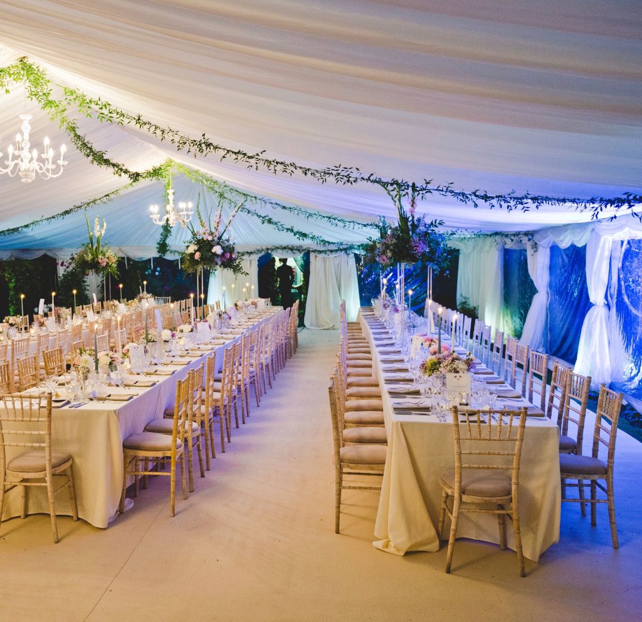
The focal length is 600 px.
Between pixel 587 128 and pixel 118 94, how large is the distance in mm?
4213

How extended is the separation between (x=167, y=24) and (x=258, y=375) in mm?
5972

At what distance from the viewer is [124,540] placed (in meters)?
4.00

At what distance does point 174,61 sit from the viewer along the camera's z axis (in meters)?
3.43

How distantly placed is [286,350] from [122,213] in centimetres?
614

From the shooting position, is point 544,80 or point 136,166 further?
point 136,166

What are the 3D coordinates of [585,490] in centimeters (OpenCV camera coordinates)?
(208, 141, 468)

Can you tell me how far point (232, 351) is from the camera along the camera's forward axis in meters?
6.33

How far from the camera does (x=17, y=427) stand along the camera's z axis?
428 centimetres

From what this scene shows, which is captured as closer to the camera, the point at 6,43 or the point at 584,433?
the point at 6,43

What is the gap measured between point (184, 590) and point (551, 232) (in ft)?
28.5

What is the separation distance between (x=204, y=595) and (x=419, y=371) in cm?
254

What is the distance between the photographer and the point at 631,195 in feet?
17.9

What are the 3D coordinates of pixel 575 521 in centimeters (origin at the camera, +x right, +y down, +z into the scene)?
(183, 151, 427)

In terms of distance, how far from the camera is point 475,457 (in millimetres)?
3844

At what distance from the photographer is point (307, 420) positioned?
7.07 metres

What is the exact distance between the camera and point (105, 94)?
19.7ft

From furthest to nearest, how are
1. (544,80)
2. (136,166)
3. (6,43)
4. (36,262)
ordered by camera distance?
(36,262), (136,166), (6,43), (544,80)

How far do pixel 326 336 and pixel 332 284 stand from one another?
89.9 inches

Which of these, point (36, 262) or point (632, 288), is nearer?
point (632, 288)

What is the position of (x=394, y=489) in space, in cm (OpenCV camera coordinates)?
(47, 115, 385)

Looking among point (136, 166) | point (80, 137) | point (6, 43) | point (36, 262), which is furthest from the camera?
point (36, 262)

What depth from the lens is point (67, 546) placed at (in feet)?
12.8
